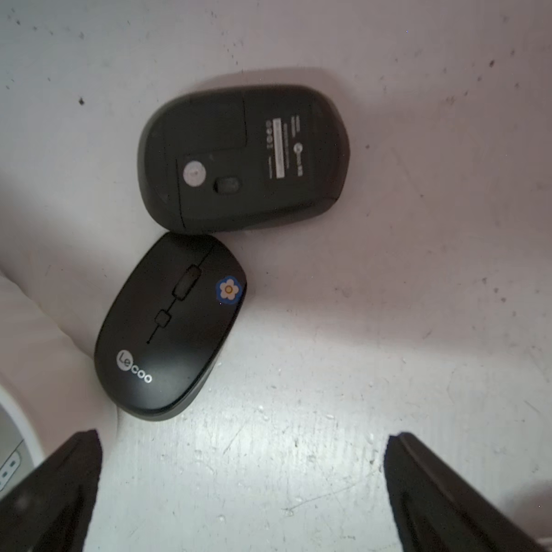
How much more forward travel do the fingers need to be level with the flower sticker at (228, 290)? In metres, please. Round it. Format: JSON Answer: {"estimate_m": 0.07}
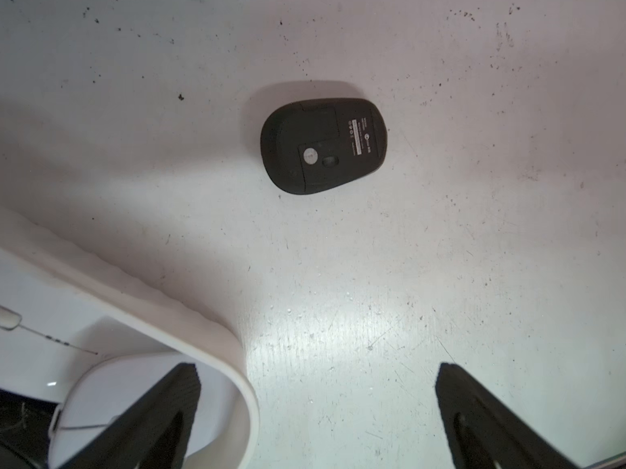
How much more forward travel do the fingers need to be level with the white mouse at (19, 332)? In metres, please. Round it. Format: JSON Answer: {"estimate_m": 0.04}
